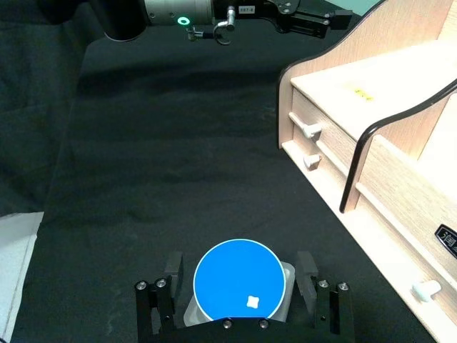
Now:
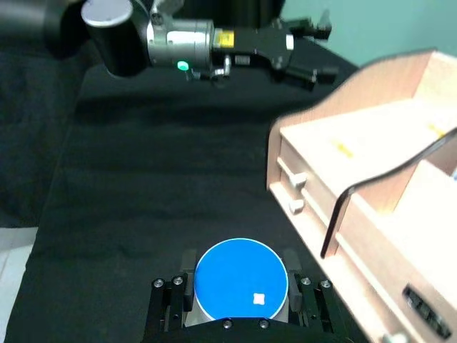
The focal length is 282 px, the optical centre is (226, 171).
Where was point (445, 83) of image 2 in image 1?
out of view
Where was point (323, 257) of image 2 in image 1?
[342, 211]
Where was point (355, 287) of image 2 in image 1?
[378, 239]
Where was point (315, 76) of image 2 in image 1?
[327, 19]
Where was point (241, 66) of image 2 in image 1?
[246, 16]
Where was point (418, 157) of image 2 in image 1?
[449, 89]
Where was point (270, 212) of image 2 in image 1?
[283, 170]
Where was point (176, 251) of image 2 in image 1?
[187, 213]
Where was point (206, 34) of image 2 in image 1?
out of view
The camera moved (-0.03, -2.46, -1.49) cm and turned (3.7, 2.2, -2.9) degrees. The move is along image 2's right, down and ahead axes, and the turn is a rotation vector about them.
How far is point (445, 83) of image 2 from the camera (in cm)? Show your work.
In image 1: out of view, so can't triangulate
Estimated depth: about 28.4 cm
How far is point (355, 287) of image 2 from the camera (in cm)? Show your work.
In image 1: (378, 239)
Lens distortion: small
With the camera's turn undone = (378, 239) rotated by (-3.7, -2.2, 2.9) degrees = (363, 264)
Shift in y = 264 - 287 = -23 px
Pixels from centre = 264 - 171 = 93 px
Depth = (focal length * move down - pixels from centre * move ahead) / shift = (282 * (-2.46) - 93 * (-1.49)) / (-23) = (-693.72 - (-138.57)) / (-23) = -555.15 / (-23) = 24.1 cm
